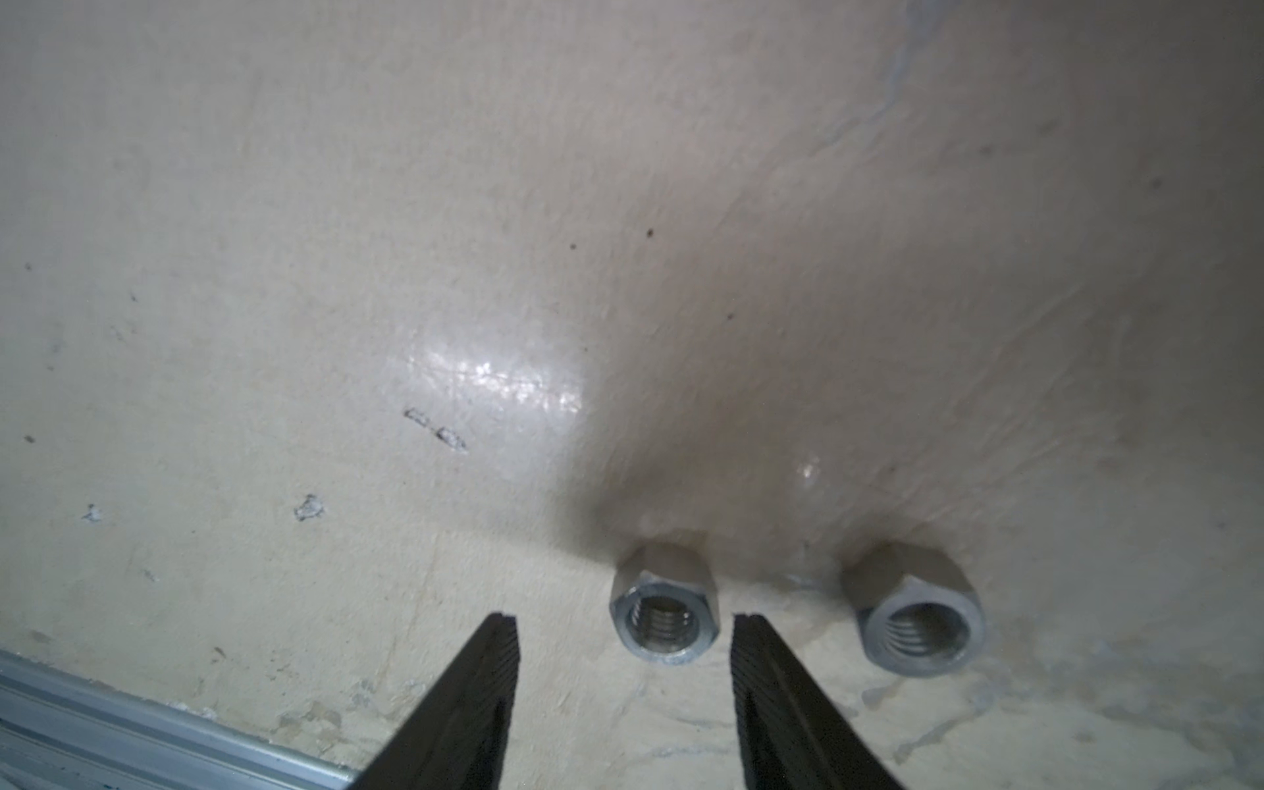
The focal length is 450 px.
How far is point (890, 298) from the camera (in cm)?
8.6
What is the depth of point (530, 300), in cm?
9.7
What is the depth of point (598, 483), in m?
0.109
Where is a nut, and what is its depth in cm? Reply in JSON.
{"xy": [664, 610], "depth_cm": 11.2}
